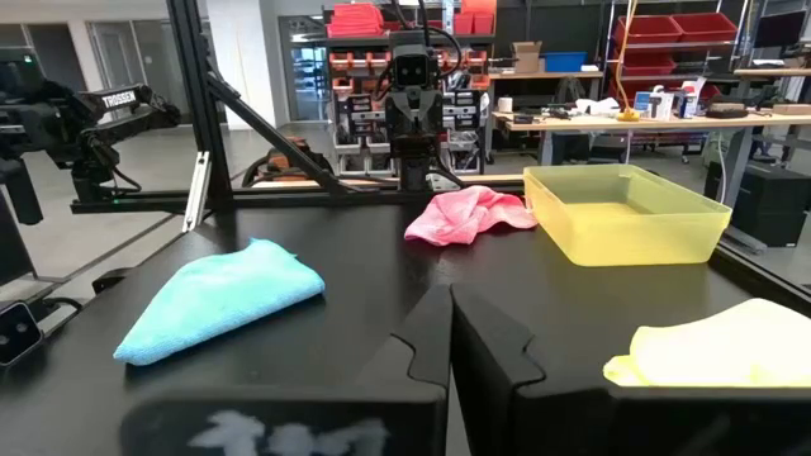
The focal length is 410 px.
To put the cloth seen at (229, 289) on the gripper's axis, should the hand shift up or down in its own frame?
down
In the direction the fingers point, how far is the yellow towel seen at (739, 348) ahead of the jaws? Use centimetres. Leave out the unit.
18.3
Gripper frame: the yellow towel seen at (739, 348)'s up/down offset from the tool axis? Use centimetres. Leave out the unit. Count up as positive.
-15.3
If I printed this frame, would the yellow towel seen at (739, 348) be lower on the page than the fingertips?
yes
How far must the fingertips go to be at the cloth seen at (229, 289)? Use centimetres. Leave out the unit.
35.5
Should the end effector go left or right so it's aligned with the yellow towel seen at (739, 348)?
right
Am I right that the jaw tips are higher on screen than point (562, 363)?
yes
